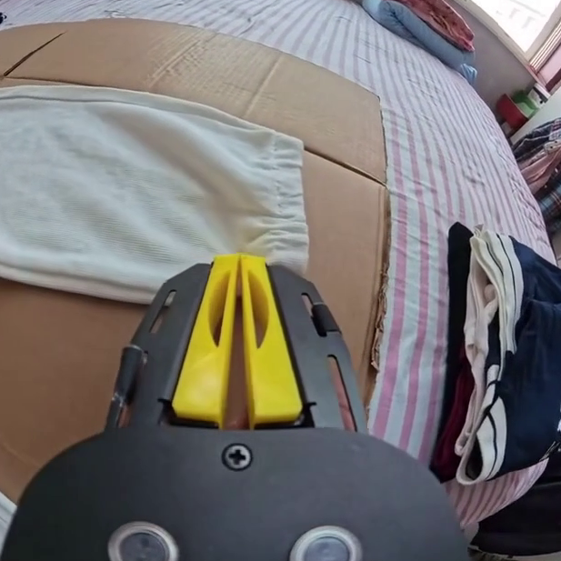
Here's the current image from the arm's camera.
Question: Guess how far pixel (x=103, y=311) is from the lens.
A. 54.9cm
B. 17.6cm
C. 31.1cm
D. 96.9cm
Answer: B. 17.6cm

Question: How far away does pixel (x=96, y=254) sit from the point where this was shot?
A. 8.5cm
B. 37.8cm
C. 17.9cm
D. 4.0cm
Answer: C. 17.9cm

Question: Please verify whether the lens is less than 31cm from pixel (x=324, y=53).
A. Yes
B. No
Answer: B. No

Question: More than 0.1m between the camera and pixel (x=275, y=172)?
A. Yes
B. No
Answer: A. Yes

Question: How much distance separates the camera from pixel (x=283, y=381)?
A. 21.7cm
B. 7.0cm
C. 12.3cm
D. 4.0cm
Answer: B. 7.0cm

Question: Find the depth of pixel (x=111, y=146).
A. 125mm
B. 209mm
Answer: B. 209mm

